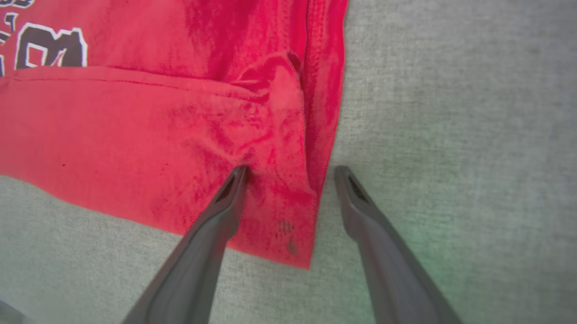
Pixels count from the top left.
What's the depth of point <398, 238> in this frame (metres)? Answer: 0.069
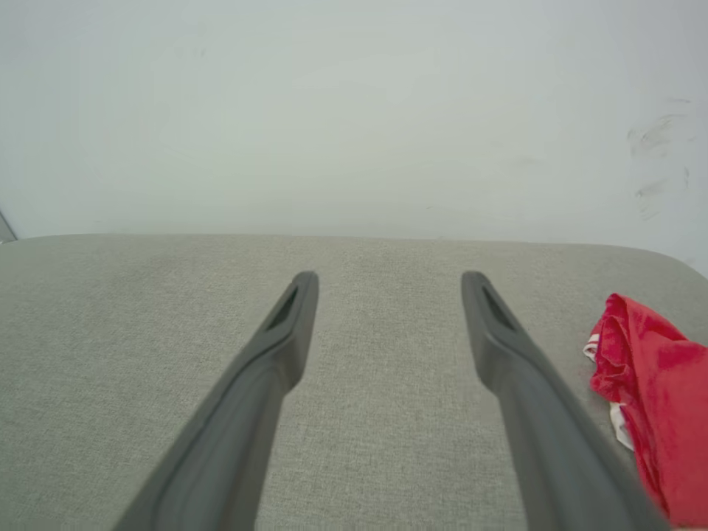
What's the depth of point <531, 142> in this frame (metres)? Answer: 0.563
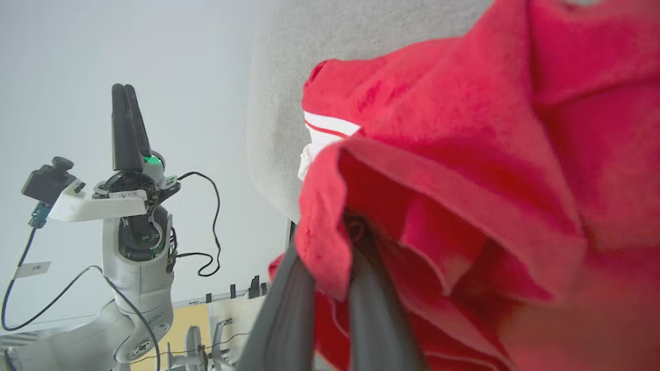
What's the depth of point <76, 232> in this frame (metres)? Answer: 0.710
